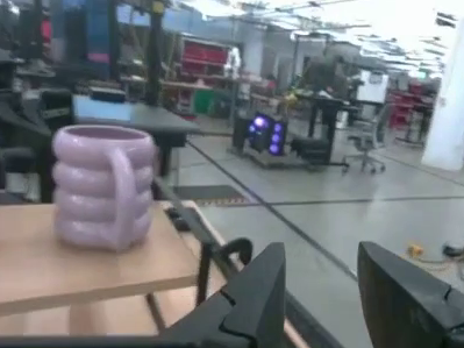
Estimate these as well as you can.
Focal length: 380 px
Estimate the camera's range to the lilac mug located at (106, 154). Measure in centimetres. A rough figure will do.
Approx. 32 centimeters
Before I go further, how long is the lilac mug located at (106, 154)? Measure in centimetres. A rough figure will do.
Approx. 12 centimeters
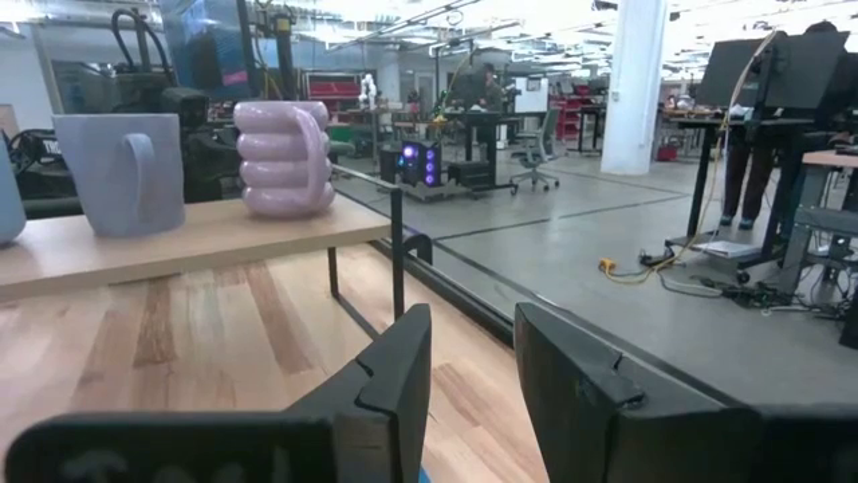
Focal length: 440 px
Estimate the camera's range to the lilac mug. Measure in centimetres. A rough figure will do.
Approx. 39 centimeters
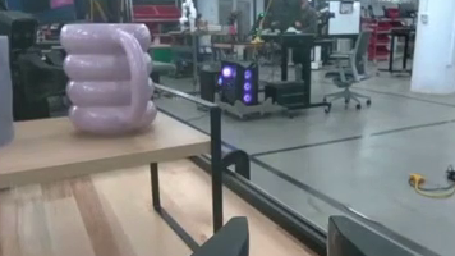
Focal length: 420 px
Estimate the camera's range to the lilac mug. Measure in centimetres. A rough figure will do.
Approx. 39 centimeters
